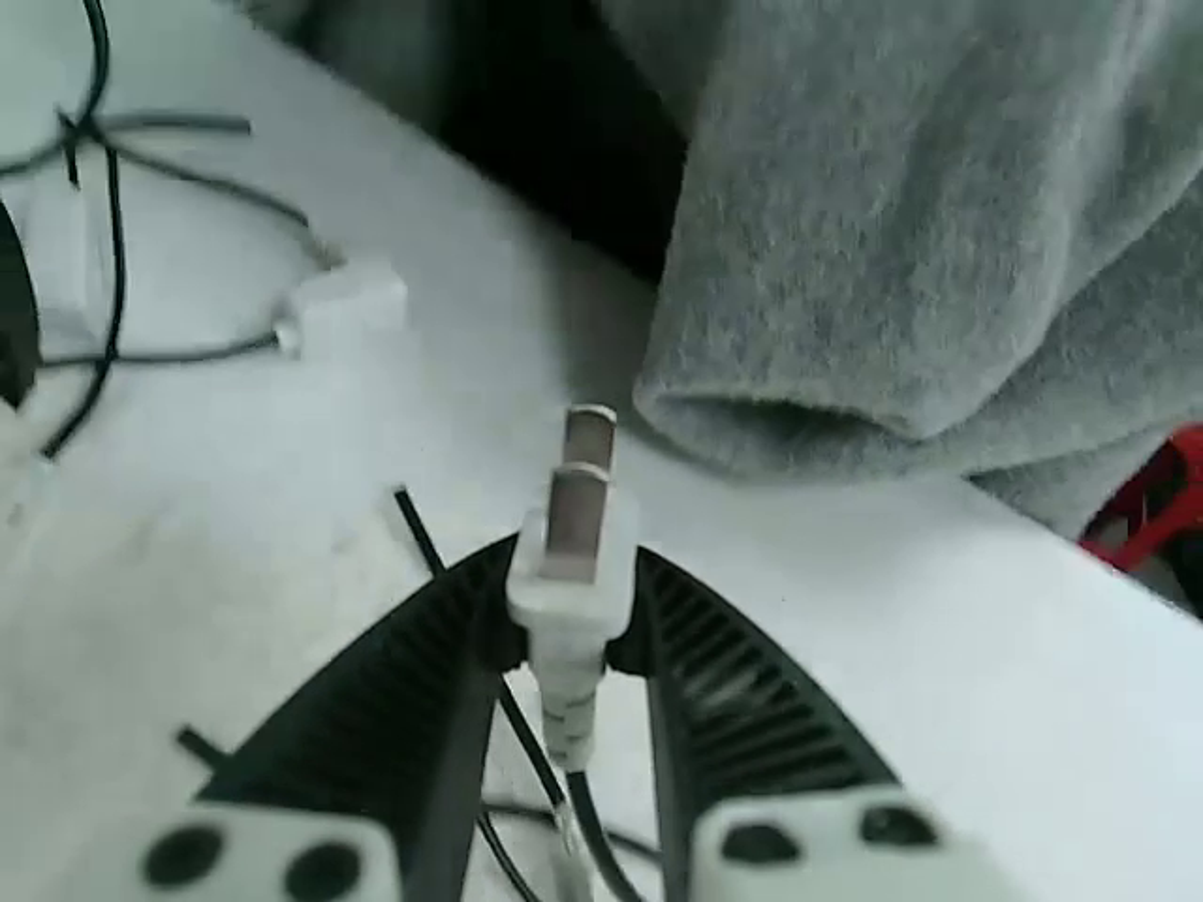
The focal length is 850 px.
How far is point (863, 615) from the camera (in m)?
0.384
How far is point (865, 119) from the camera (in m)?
0.283
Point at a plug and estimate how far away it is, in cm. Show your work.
Pixel: (570, 583)
Edges: (511, 571), (633, 601)
Size in pixels = sqrt((633 - 511)**2 + (601 - 571)**2) = 126 px
True size ~ 1.8 cm
Distance = focal length * true size / size in pixels = 850 * 1.8 / 126 = 12.1 cm
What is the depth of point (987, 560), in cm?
43.2
